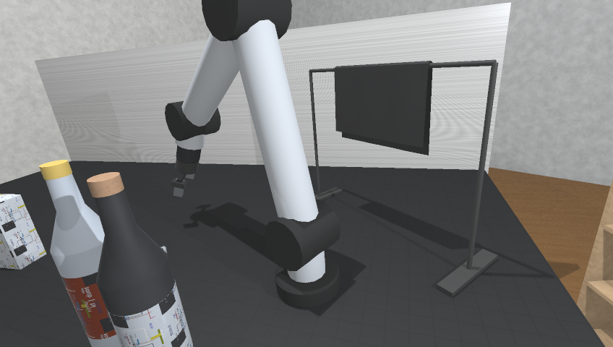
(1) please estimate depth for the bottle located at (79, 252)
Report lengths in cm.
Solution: 40 cm.
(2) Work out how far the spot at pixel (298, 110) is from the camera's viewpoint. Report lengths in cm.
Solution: 116 cm.
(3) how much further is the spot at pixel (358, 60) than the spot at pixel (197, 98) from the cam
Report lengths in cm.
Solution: 41 cm.
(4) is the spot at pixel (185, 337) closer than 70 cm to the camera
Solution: Yes.
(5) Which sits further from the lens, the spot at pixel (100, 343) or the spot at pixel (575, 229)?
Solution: The spot at pixel (575, 229).
